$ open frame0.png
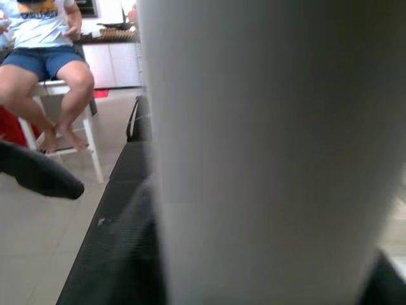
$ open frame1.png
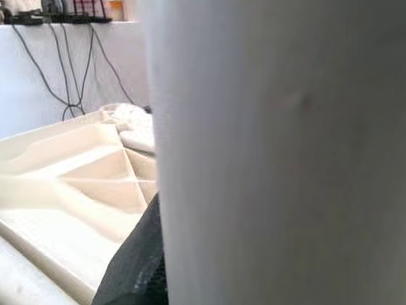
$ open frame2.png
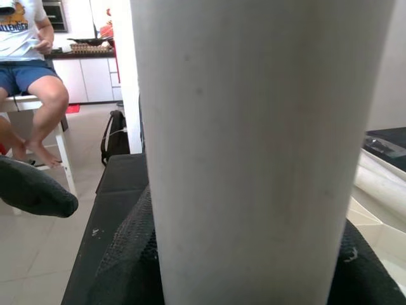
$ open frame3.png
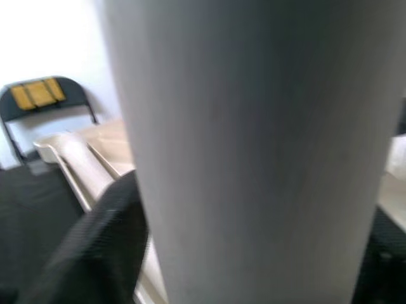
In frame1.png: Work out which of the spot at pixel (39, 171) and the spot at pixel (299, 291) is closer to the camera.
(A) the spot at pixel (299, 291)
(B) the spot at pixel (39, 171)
(A)
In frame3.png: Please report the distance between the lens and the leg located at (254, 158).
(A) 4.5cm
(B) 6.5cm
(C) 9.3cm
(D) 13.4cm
(A)
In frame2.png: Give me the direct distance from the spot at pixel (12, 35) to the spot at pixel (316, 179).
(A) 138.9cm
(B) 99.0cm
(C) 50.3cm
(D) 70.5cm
(A)
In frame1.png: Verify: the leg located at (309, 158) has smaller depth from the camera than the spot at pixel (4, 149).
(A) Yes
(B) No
(A)
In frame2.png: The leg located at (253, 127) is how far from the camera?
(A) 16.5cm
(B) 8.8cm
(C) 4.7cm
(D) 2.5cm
(C)
